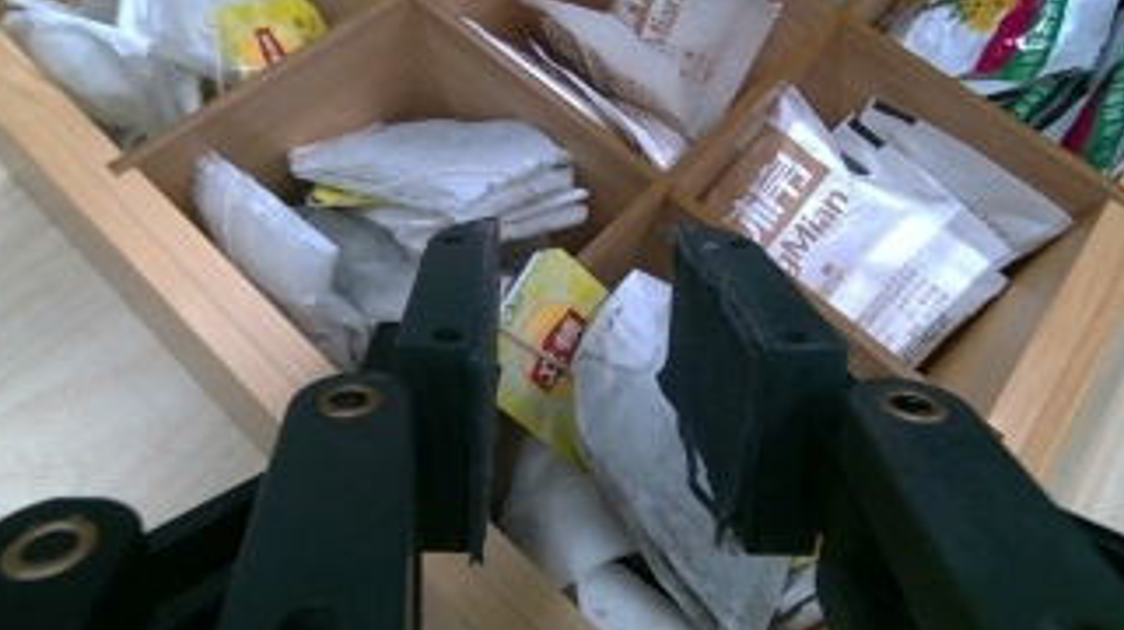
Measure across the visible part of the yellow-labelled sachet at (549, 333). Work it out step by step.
True span ≈ 3.0 cm
Edge pixels: (533, 431), (562, 255)
Apparent span = √((562 − 533)² + (431 − 255)²) = 178 px
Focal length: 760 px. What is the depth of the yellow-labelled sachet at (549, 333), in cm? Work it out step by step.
Depth = focal length × true span / apparent span = 760 × 3.0 / 178 = 12.8 cm
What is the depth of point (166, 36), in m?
0.150
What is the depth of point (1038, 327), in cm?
14.0
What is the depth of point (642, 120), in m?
0.187
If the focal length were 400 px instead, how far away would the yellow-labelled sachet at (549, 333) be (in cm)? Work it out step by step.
Depth = focal length × true span / apparent span = 400 × 3.0 / 178 = 6.7 cm
